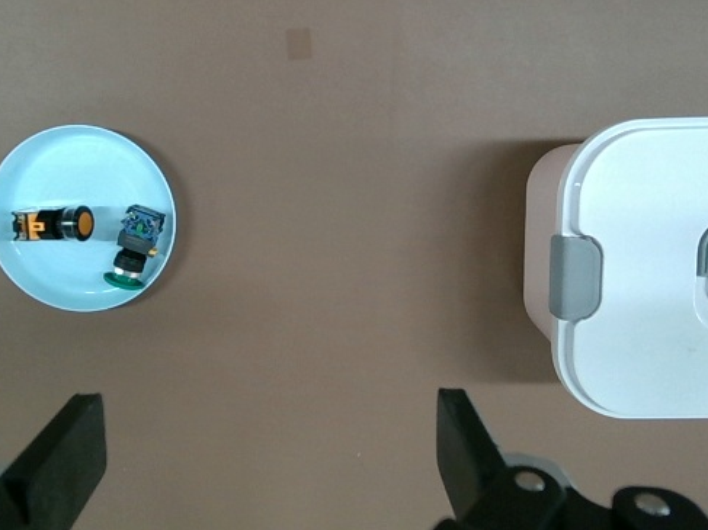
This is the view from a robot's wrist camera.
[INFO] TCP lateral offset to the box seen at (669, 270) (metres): right 0.28
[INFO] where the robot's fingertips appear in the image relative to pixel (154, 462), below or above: above
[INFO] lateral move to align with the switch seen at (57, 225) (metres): left 0.23
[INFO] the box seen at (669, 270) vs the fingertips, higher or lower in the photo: higher
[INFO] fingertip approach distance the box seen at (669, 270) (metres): 0.26
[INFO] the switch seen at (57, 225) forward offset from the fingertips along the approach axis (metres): 0.37
